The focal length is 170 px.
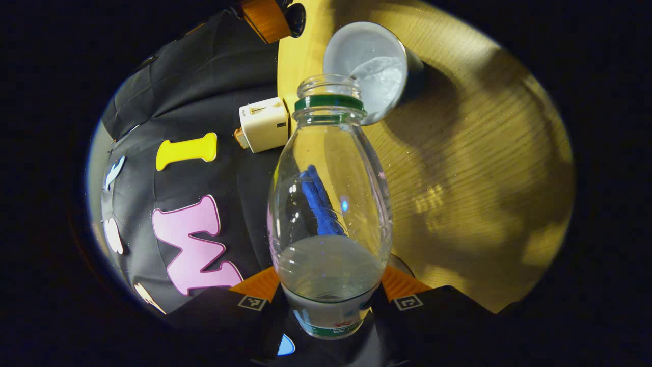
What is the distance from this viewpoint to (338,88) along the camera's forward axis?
72mm

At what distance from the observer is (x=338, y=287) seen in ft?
0.23

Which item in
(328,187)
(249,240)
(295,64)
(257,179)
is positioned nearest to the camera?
(328,187)

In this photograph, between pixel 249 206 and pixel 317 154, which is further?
pixel 249 206

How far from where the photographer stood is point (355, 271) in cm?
7.2

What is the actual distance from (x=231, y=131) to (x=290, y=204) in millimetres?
617

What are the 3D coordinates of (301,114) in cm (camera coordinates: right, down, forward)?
(-1.3, -4.3, 7.9)

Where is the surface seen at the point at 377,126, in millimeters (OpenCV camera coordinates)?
(50, -65, 142)

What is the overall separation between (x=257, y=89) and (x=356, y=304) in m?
0.75

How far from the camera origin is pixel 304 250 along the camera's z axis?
0.07 metres

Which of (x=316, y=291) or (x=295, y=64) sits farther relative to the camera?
(x=295, y=64)

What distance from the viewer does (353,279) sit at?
2.84 inches

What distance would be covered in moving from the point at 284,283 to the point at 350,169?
0.08 m

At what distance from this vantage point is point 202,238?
375 mm

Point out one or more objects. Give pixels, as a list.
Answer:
- teacup [374, 71]
- water bottle [330, 204]

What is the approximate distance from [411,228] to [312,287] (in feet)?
0.40

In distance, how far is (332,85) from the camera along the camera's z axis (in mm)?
72

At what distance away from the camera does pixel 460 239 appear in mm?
89
